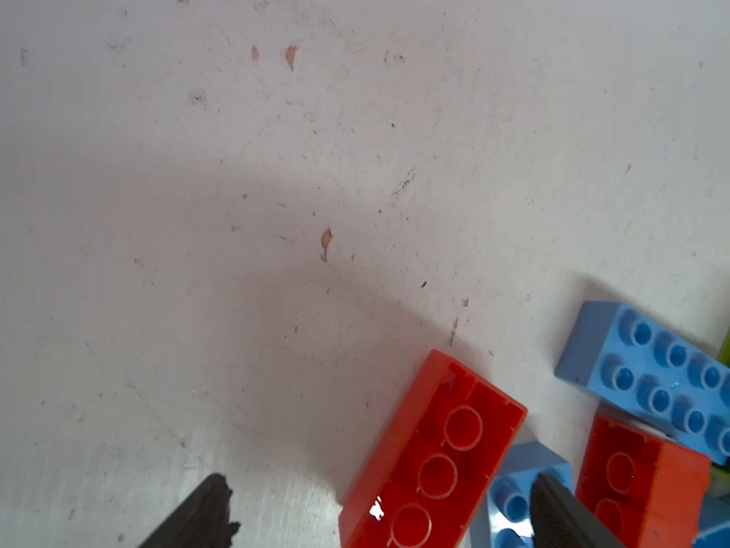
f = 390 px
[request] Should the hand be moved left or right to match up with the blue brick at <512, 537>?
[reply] The answer is right.
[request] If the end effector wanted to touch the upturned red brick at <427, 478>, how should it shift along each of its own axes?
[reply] Shift 0.017 m right, 0.024 m down and 0.025 m forward.
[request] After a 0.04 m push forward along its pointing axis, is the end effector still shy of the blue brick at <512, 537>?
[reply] no
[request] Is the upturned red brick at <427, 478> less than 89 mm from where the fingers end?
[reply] yes
